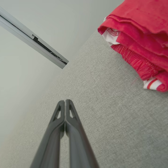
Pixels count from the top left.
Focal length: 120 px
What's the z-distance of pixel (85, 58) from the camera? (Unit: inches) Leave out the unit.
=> 12.4
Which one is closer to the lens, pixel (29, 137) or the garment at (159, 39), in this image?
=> garment at (159, 39)
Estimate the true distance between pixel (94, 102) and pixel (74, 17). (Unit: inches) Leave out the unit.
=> 22.0
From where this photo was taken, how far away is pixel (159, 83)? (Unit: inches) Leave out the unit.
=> 5.5
